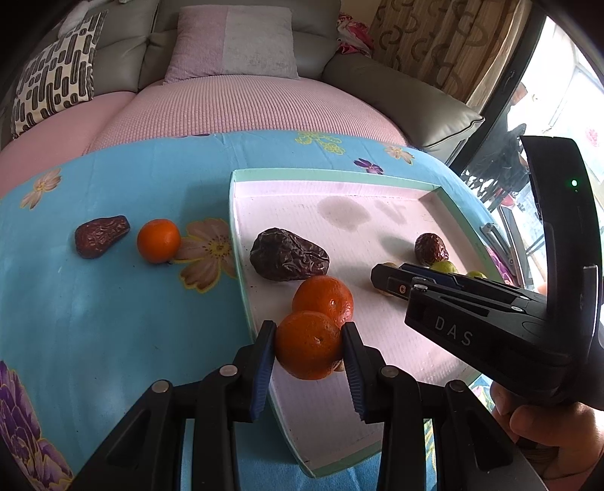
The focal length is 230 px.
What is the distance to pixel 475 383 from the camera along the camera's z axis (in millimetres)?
161

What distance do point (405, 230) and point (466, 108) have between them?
606mm

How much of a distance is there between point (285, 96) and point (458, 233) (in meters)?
0.441

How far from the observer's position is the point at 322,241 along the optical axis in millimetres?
203

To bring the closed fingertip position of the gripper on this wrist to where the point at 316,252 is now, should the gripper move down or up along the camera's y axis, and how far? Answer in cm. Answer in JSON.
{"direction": "up", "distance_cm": 4.5}

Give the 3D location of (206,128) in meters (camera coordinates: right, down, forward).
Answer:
(-0.158, -0.220, 0.298)

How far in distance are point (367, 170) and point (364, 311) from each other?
0.725 feet

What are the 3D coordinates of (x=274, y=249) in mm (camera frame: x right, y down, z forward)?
(-20, -11, 147)

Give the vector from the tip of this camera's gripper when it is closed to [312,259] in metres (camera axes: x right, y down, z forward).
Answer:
(0.005, -0.040, 0.031)

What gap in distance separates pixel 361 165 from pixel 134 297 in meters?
0.318

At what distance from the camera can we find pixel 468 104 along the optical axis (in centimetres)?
51.6

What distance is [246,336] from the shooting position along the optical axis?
144 mm

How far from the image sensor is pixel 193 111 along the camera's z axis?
0.307 m

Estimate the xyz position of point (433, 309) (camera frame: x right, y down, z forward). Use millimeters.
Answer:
(53, 18, 84)

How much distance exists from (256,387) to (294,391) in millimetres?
69

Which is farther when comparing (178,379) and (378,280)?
(378,280)

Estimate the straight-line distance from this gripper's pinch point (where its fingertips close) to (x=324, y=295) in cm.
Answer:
2.2

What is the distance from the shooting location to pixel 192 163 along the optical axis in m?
0.224

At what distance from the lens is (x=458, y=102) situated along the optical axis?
45.0 centimetres

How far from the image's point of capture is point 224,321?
0.146m

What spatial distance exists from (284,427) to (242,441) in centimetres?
3.8

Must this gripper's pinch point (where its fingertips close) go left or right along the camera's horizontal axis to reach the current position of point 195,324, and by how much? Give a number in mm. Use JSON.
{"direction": "left", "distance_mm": 73}

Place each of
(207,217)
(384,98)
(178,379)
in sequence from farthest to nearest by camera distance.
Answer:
1. (384,98)
2. (207,217)
3. (178,379)

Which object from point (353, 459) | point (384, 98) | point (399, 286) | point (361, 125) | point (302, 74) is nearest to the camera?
point (353, 459)

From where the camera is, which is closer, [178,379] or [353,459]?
[353,459]

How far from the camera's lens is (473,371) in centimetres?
15.9

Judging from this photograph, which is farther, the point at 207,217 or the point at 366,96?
the point at 366,96
